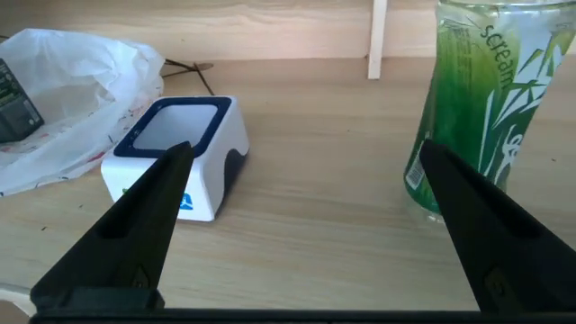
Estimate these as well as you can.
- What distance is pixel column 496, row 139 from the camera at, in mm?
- 172 mm
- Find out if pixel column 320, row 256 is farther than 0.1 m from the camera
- Yes
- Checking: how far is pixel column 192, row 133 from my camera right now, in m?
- 0.256 m
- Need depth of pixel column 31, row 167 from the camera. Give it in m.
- 0.308 m
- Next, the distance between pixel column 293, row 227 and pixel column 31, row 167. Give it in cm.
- 28.4 cm
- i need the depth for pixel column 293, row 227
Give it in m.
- 0.243 m
